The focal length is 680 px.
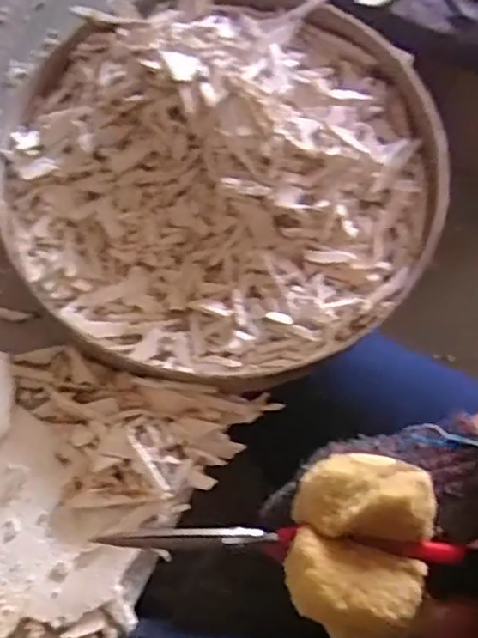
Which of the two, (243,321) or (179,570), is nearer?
(243,321)

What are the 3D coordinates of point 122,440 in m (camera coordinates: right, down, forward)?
(-0.074, 0.076, 0.420)

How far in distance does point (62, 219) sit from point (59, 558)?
231 mm

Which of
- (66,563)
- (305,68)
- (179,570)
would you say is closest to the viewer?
(66,563)

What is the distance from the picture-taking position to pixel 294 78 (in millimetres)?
483

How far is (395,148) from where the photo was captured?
0.490 m

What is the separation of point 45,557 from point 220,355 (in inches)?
6.67

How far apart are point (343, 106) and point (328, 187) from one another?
58mm

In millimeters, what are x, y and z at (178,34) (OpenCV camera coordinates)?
(-45, -204, 491)

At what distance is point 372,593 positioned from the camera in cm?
31.5

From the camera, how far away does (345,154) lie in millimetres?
473

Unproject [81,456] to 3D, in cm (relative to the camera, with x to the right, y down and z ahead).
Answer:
(-10.2, 8.8, 42.7)

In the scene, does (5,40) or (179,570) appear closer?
(5,40)

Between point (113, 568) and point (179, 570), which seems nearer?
point (113, 568)

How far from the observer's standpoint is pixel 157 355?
0.447 metres

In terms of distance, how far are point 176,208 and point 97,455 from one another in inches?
6.86

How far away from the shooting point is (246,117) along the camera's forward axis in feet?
1.466

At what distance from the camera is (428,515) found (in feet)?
1.074

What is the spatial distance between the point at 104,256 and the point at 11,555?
0.672ft

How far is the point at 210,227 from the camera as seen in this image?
0.464m

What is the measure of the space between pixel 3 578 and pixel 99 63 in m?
0.368

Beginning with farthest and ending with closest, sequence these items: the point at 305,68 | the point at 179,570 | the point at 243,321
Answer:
the point at 179,570 > the point at 305,68 > the point at 243,321

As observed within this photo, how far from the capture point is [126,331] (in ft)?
1.481
